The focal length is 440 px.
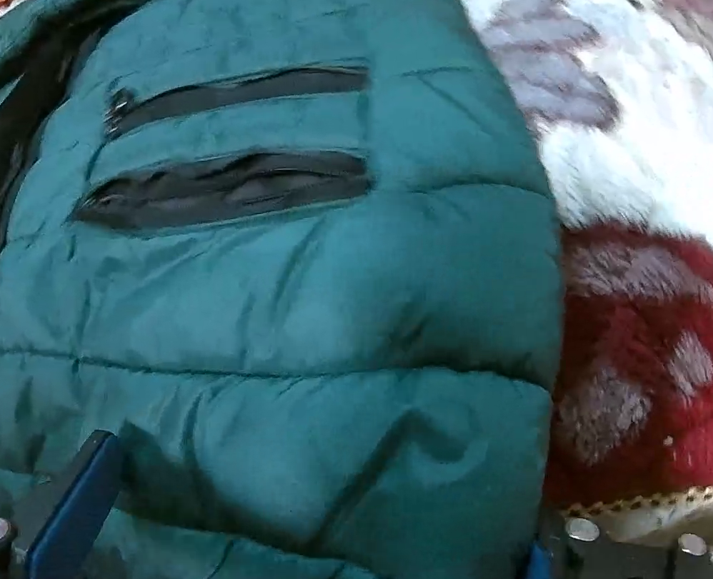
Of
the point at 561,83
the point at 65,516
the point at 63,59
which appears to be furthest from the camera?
the point at 63,59

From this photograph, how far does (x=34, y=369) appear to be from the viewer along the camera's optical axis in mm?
122

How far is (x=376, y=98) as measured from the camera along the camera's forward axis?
0.124 meters

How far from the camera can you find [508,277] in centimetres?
9.1

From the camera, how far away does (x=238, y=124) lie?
0.441 ft

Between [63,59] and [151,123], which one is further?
[63,59]

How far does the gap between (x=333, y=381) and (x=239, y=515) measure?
4.0 cm

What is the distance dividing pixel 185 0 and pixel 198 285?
19.4 cm

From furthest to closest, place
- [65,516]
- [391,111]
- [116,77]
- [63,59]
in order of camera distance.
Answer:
[63,59] > [116,77] > [391,111] > [65,516]

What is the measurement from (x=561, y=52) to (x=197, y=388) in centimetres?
19.0

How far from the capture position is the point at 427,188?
0.344ft

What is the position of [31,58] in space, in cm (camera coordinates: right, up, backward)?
(-23.4, 18.4, -23.2)

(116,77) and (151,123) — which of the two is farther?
(116,77)

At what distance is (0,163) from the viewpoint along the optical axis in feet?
0.583

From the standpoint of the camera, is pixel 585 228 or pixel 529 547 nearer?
pixel 529 547

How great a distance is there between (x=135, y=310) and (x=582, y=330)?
5.13 inches

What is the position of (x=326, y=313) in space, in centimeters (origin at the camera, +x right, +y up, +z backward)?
(-0.7, -0.5, -9.8)

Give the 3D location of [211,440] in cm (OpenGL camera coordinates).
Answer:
(-3.4, -3.7, -9.8)

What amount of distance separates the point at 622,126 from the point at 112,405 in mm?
199

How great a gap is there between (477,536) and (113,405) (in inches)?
4.06

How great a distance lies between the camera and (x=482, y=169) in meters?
0.103

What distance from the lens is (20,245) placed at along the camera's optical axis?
5.52 inches

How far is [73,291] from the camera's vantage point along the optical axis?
0.126 metres
